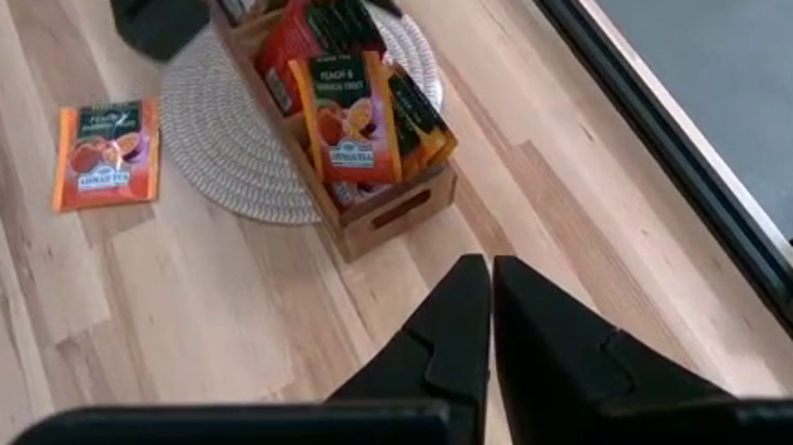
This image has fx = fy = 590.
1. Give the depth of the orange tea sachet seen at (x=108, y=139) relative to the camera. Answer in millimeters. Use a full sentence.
The depth of the orange tea sachet seen at (x=108, y=139) is 400 mm.
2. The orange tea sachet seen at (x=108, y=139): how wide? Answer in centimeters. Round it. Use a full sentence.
Side to side, the width of the orange tea sachet seen at (x=108, y=139) is about 7 cm.
